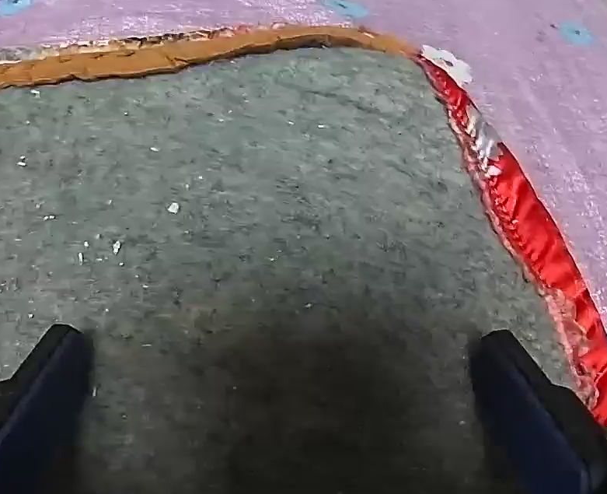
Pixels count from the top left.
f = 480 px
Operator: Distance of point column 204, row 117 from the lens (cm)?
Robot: Approximately 15.3 cm.
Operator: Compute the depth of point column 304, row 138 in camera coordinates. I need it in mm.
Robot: 151 mm from the camera.
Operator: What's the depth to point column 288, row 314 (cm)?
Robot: 12.2 cm or so.
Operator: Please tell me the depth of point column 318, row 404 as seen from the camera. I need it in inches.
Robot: I'd say 4.4 in.
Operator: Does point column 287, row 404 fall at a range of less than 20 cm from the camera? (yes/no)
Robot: yes
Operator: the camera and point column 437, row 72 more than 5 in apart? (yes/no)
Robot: yes
